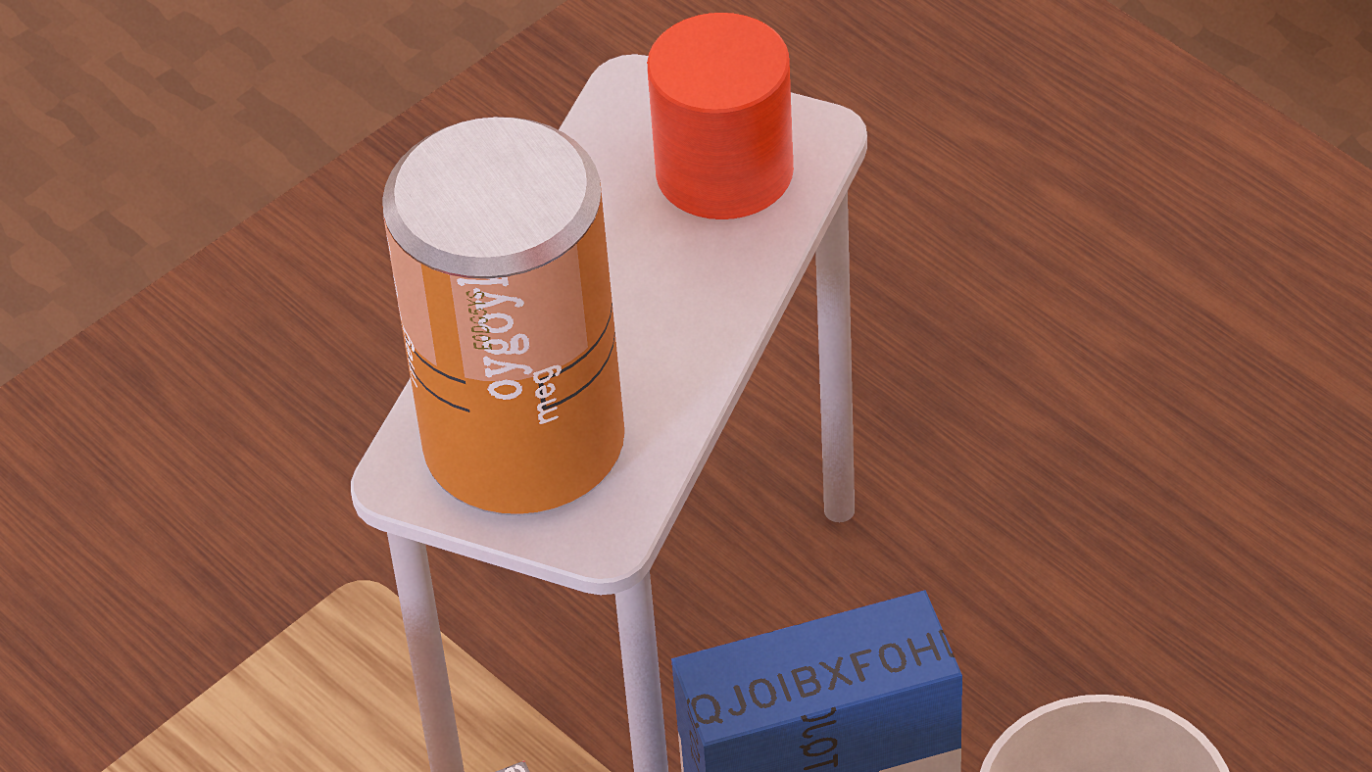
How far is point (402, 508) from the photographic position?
3.800 feet

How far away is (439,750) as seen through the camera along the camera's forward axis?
1.29 metres

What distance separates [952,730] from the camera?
1.16 m

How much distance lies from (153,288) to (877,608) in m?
0.46

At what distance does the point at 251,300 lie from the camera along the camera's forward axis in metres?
1.50

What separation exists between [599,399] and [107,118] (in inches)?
70.82

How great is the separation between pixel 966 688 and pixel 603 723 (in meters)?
0.14

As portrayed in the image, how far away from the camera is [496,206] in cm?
107.5

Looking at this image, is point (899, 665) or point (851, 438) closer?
point (899, 665)

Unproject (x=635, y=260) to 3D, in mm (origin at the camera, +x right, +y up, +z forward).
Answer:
(-17, 43, 1224)

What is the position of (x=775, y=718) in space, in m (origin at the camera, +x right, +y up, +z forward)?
(0.028, -0.104, 1.130)

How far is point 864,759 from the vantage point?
3.796ft

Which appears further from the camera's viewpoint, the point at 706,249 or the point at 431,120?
the point at 431,120

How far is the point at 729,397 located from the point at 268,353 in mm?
347

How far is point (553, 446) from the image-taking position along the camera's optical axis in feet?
3.70

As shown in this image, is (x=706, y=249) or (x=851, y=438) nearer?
(x=706, y=249)

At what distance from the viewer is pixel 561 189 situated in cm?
107.8

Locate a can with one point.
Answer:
(507, 313)
